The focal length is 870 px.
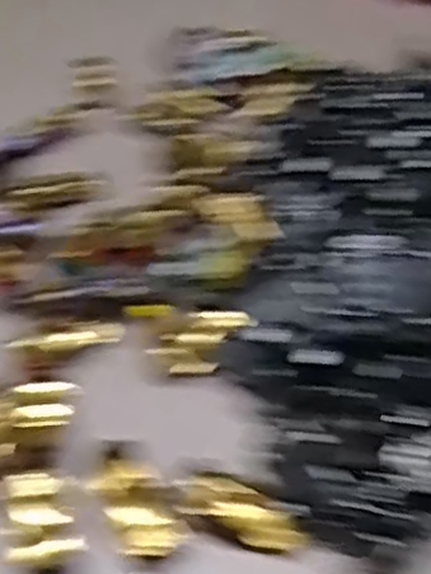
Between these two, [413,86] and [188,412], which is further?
[413,86]

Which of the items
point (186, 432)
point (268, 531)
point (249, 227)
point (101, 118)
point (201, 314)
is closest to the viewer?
point (268, 531)

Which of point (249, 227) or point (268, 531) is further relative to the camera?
point (249, 227)

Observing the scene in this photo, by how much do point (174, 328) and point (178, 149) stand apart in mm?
221

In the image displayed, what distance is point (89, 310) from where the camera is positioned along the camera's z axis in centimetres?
56.0

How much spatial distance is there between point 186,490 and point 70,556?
0.068m

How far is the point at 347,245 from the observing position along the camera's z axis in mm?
526

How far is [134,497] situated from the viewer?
1.453 feet

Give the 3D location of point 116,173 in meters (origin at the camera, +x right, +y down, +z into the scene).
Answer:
(-0.083, -0.094, 0.735)

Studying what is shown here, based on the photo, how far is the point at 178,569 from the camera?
1.358ft

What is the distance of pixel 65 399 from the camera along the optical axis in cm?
50.6

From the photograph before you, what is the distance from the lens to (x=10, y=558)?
0.408 metres

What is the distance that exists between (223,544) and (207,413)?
96 mm

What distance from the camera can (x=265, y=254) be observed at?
0.581m

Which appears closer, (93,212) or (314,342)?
(314,342)

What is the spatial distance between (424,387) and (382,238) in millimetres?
97

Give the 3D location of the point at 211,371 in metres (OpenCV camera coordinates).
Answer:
(-0.002, 0.051, 0.521)

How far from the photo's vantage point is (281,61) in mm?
786

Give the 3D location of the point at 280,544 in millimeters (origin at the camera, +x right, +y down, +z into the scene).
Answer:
(32, 128, 426)

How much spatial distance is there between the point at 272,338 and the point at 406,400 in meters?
0.088

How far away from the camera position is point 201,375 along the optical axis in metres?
0.519

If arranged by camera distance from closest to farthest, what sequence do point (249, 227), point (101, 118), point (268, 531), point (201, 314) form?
1. point (268, 531)
2. point (201, 314)
3. point (249, 227)
4. point (101, 118)

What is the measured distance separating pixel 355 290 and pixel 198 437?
0.127 metres
